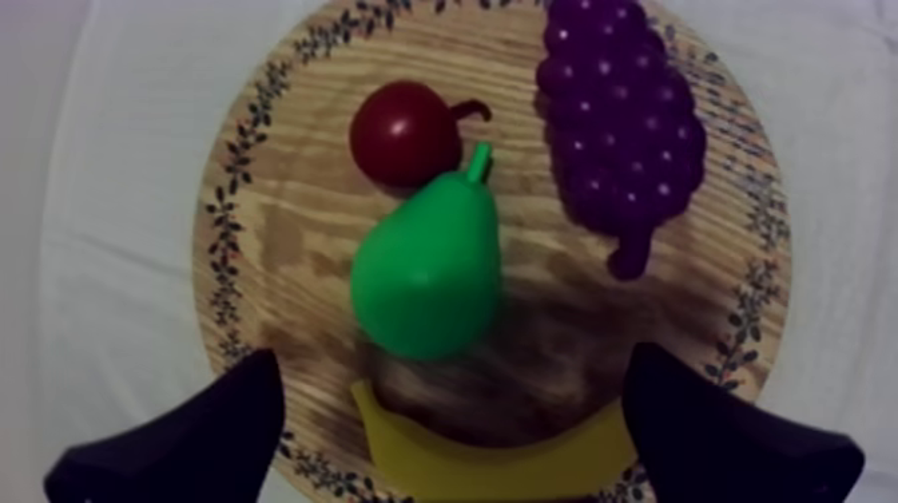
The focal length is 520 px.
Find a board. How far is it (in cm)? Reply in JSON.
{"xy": [287, 228], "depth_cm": 28.4}
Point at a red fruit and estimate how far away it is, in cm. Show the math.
Position in the image: (400, 131)
Opposite edges: (365, 101), (459, 162)
Apparent size = sqrt((459 - 365)**2 + (162 - 101)**2) = 112 px
Physical size ~ 5.2 cm
Distance = focal length * physical size / apparent size = 520 * 5.2 / 112 = 24.1 cm
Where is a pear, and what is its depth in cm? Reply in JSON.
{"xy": [428, 268], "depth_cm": 20.4}
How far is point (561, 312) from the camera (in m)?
0.25
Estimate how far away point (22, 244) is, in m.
0.34
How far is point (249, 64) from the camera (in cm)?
30.0
